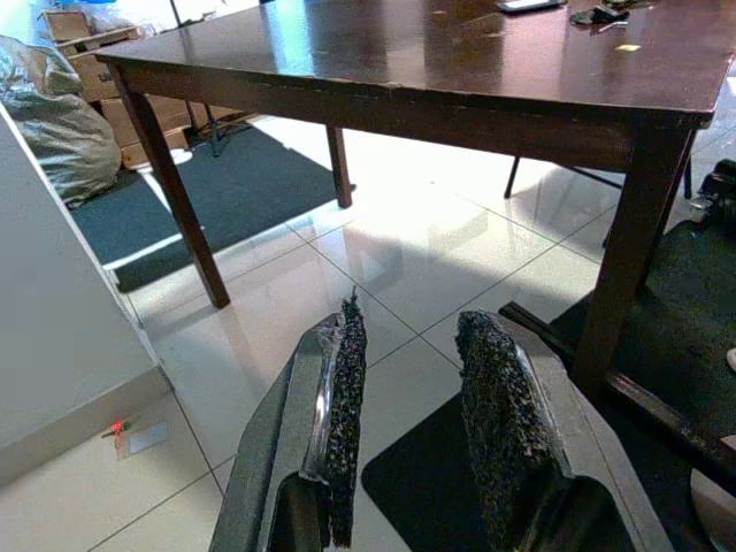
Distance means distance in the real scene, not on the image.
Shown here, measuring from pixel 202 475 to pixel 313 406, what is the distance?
3.130 feet

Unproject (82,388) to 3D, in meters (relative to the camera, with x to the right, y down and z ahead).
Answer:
(-0.594, 0.229, 0.933)

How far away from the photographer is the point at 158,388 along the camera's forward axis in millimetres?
1026

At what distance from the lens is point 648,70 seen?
479mm

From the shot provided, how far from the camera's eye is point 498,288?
3.833 feet

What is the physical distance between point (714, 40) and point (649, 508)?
665 millimetres

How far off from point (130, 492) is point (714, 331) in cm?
122.7

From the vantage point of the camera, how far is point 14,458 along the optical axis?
910mm

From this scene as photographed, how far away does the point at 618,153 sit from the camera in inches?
17.59

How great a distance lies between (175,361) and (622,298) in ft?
3.207

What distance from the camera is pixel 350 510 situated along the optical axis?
0.258ft

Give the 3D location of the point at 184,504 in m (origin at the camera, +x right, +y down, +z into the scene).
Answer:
(-0.354, 0.426, 0.858)

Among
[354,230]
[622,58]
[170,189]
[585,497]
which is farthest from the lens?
[354,230]

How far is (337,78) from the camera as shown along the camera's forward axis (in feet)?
1.879

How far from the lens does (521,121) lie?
18.98 inches

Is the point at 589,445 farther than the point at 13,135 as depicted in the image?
No

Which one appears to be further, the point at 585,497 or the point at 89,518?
the point at 89,518

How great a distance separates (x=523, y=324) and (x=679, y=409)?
0.315 metres

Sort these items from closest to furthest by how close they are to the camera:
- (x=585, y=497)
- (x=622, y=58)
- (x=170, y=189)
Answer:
1. (x=585, y=497)
2. (x=622, y=58)
3. (x=170, y=189)

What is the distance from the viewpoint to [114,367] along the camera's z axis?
95.4 cm

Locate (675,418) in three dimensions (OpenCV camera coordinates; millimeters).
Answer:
(479, 226, 738)

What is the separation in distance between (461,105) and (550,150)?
10.5cm

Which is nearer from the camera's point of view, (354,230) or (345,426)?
(345,426)
